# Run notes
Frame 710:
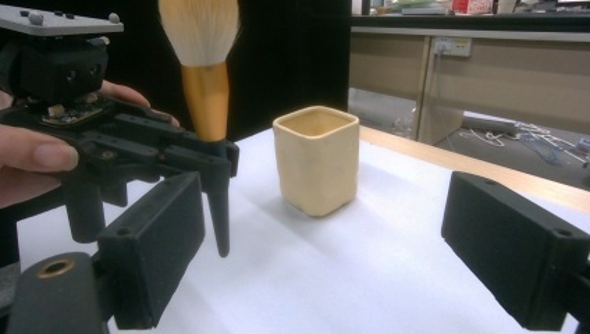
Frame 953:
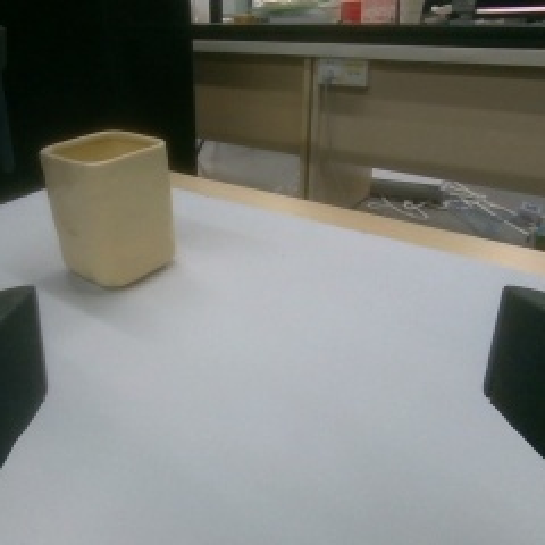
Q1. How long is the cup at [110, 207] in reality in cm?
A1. 13.8 centimeters

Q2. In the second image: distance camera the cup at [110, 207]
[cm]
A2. 37.1 centimeters

